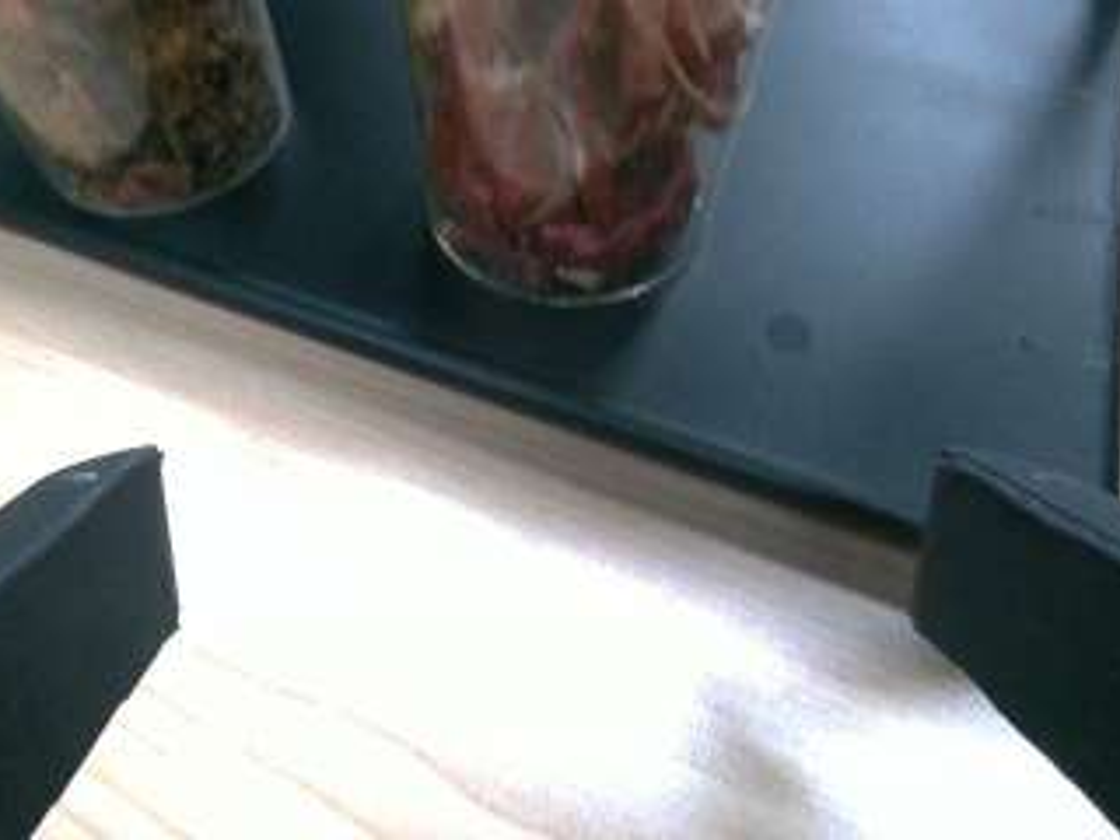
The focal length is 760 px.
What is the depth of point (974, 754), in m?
0.126
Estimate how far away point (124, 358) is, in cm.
17.2
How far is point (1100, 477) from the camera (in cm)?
13.5
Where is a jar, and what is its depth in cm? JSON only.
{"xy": [579, 92], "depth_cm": 12.2}
